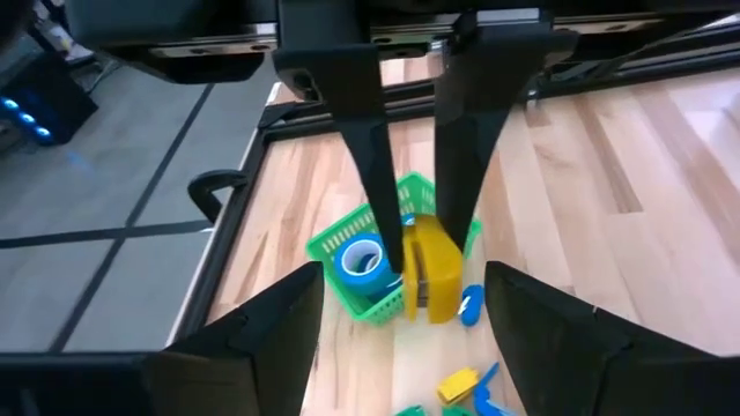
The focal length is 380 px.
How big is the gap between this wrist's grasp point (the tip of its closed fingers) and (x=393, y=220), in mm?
21

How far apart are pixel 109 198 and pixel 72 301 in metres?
0.690

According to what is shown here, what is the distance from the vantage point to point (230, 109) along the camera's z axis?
2.453 meters

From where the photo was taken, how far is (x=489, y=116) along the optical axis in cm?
11.4

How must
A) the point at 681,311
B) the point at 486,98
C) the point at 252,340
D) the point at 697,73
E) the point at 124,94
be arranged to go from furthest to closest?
the point at 124,94 → the point at 697,73 → the point at 681,311 → the point at 486,98 → the point at 252,340

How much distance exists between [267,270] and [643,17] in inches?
16.90

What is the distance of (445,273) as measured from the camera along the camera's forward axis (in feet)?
0.346

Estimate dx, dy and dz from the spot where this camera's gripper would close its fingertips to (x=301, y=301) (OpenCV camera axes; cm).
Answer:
(-2.5, 0.0, -2.9)

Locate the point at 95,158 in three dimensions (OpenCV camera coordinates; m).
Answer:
(-1.876, -0.358, 2.513)

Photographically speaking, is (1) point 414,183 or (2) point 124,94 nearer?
(1) point 414,183

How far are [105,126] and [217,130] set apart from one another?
1.128 metres

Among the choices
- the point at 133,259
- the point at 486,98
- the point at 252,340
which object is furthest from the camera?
the point at 133,259

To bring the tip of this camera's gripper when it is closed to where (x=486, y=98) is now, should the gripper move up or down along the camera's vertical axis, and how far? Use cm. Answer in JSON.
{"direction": "up", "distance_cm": 5.3}

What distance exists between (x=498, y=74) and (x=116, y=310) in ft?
6.427

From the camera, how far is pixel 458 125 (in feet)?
0.382

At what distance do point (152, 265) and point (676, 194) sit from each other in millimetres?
1921

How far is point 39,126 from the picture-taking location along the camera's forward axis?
2677mm

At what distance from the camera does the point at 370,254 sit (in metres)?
0.395

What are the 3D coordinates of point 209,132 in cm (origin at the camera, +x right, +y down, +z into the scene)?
(-102.0, -49.8, 234.4)

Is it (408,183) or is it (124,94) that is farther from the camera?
(124,94)

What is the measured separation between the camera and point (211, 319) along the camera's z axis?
44.0cm

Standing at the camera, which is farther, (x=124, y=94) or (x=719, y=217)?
(x=124, y=94)

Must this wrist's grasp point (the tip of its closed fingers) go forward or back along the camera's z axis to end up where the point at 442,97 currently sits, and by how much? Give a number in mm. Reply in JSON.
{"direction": "forward", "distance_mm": 28}

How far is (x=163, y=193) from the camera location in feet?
6.774

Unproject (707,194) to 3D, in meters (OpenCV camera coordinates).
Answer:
(0.345, -0.017, 0.382)

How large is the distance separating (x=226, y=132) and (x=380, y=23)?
2397mm

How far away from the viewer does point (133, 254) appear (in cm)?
181.5
